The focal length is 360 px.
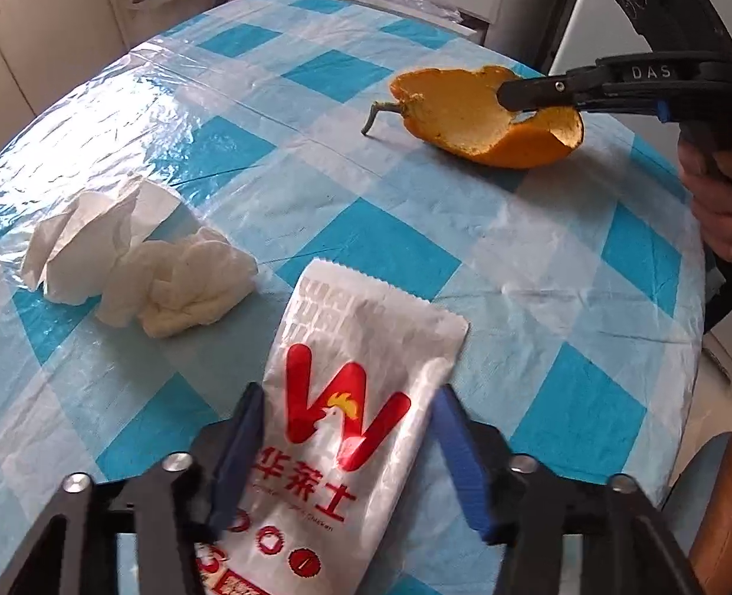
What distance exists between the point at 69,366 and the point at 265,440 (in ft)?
0.339

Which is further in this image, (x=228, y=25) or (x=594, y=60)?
(x=594, y=60)

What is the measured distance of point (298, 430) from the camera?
0.385 feet

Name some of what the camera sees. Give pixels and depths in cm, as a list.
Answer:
- white snack wrapper (344,330): 12.9 cm
- table (557,271): 16.0 cm
- peel (474,124): 18.4 cm

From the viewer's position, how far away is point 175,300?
0.434ft

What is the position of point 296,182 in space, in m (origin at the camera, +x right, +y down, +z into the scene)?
(-0.034, -0.058, 0.174)

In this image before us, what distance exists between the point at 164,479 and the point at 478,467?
0.243ft

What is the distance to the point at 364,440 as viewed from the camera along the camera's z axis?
11.7cm

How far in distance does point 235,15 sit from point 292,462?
394 millimetres

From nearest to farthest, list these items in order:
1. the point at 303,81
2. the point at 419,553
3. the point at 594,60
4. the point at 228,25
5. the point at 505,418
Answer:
the point at 419,553 → the point at 505,418 → the point at 303,81 → the point at 228,25 → the point at 594,60

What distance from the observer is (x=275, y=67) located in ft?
0.732

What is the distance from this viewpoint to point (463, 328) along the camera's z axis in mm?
139

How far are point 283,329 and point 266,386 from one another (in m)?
0.022

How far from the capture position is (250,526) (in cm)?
10.0

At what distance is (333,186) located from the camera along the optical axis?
174 millimetres

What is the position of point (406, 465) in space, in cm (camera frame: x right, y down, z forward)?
(1.4, 5.7, 11.4)

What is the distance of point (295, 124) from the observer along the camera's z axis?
195 mm

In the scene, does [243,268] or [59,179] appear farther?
[59,179]
